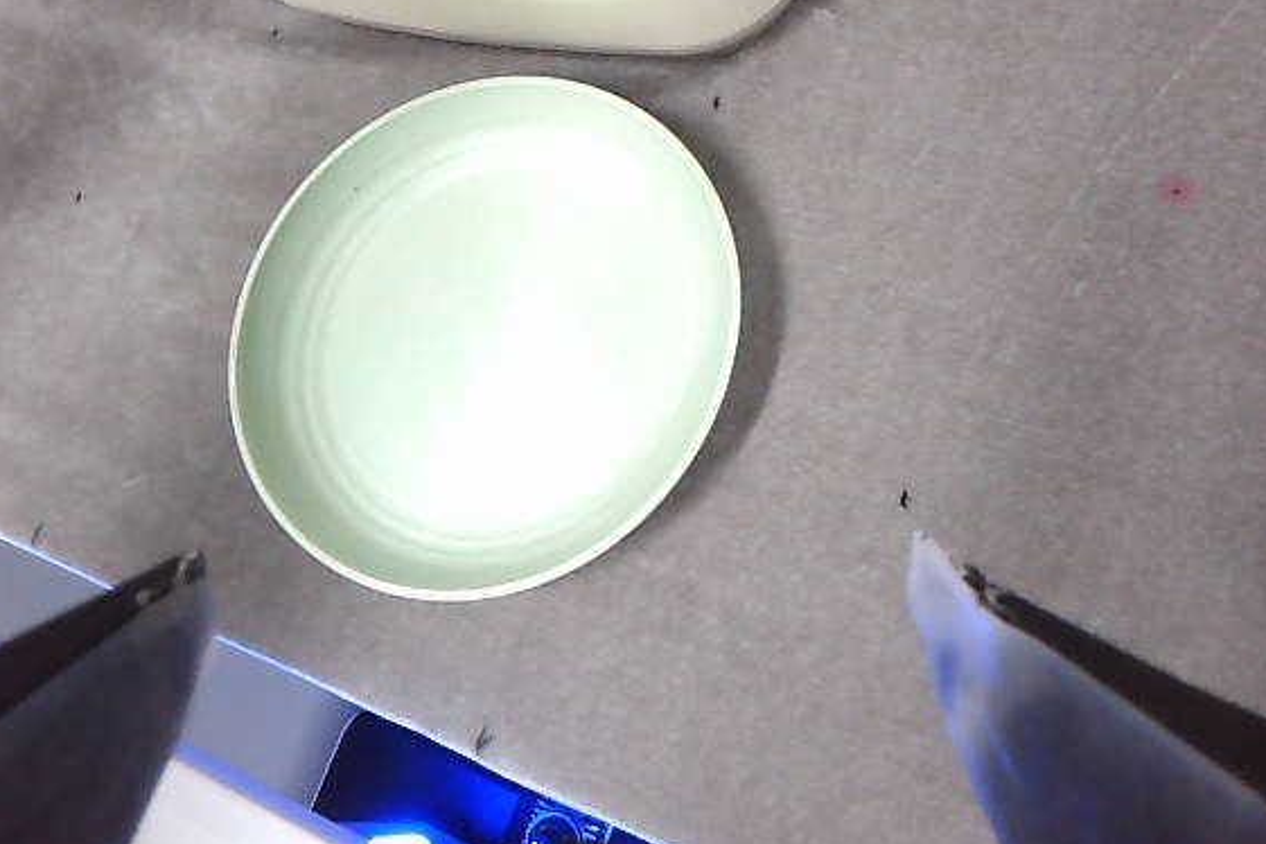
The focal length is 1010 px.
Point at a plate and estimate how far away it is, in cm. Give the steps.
Location: (481, 350)
Edges: (289, 533), (680, 142)
Apparent size = √((680 - 289)² + (533 - 142)²) = 553 px
True size ≈ 19.7 cm
Distance = focal length × true size / apparent size = 1010 × 19.7 / 553 = 36.0 cm
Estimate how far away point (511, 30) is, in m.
0.39
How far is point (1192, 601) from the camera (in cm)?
29.5
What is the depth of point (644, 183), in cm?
37.6
